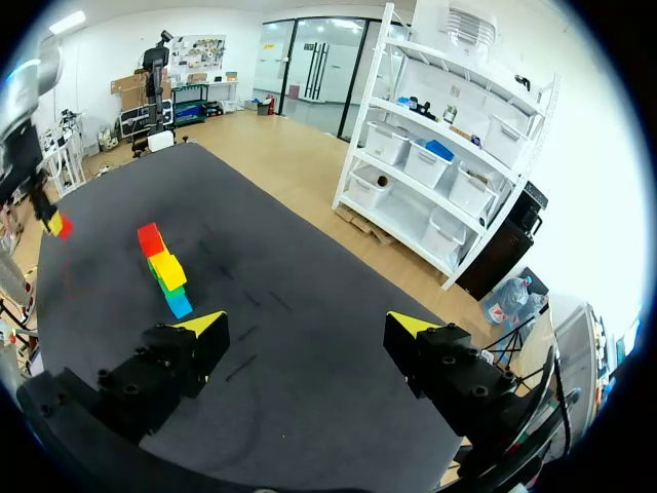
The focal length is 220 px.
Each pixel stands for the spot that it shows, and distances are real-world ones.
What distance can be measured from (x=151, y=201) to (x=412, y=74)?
183.9 cm

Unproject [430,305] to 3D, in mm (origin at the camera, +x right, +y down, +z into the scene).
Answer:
(762, 436, 1241)

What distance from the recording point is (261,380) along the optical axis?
0.780 ft

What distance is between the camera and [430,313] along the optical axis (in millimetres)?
362

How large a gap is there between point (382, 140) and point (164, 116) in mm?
2543

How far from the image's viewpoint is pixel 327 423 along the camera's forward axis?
20.7 centimetres

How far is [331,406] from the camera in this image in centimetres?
22.7

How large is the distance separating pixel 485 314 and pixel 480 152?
1173 mm

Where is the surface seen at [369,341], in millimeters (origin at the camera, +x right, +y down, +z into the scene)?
(85, 161, 309)

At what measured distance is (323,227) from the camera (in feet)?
5.229

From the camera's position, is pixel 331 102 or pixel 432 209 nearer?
pixel 432 209

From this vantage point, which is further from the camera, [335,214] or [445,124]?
[335,214]

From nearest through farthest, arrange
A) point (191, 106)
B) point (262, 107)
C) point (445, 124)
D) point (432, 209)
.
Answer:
point (445, 124) < point (432, 209) < point (191, 106) < point (262, 107)

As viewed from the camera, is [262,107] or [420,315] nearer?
[420,315]

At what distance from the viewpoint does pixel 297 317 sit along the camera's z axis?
319 mm

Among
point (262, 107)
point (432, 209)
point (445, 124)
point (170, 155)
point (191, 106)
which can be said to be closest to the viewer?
point (170, 155)

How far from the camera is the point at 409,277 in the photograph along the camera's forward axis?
1390 mm

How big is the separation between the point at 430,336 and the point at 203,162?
73.3cm

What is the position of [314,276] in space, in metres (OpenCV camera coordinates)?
(-0.001, 0.066, 0.383)

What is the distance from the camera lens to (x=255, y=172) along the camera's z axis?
1.960 metres

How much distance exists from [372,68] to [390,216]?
1.091m

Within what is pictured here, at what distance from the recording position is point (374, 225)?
5.351 ft

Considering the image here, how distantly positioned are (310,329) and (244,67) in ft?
14.047
